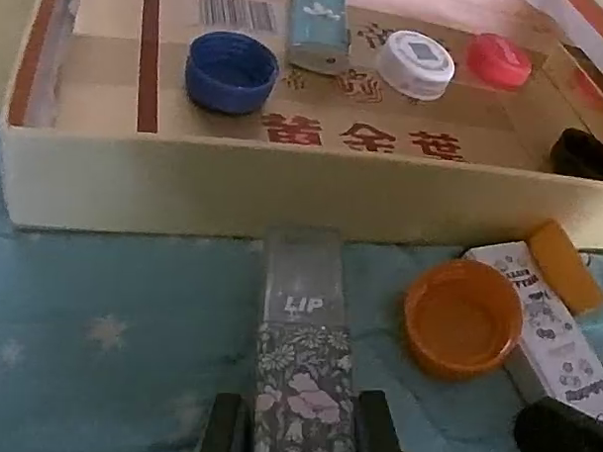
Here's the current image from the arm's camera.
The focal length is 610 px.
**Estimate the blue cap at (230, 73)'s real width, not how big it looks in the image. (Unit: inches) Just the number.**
1.2

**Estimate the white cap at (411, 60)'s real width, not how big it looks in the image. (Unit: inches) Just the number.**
1.1

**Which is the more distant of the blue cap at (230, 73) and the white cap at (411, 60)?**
white cap

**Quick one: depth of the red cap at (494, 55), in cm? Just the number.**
25.1

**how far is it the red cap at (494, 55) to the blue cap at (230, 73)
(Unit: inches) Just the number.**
5.0

